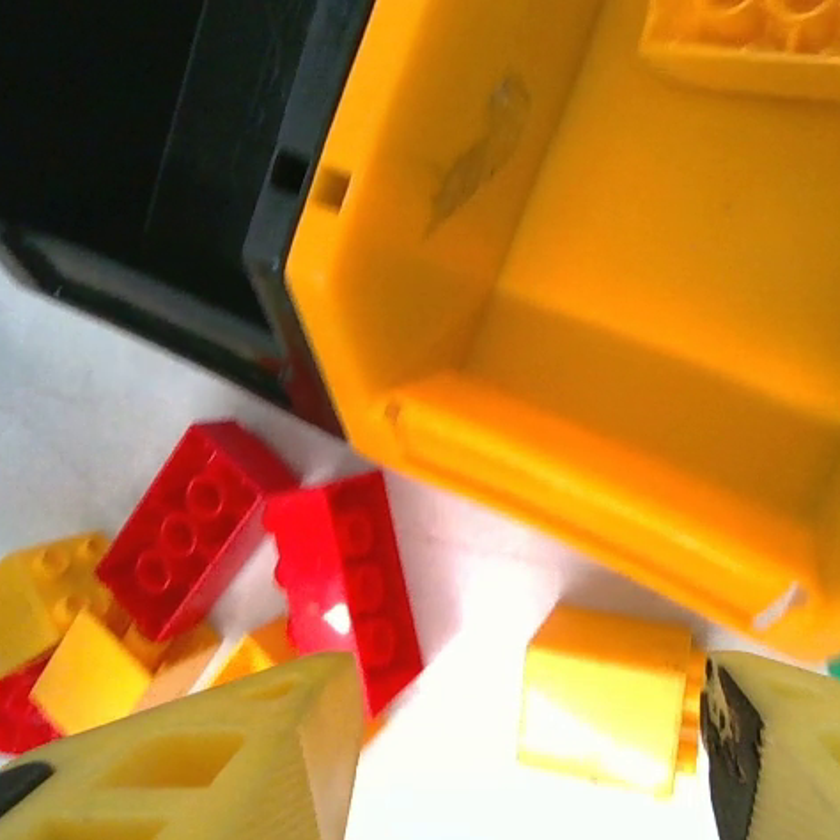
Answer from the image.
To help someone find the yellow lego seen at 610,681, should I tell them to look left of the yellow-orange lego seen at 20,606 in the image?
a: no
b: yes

a

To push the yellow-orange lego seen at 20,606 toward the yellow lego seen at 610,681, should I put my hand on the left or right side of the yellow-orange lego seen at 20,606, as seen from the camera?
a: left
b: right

a

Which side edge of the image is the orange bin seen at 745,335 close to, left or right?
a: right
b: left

a

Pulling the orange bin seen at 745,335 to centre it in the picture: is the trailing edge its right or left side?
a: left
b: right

b

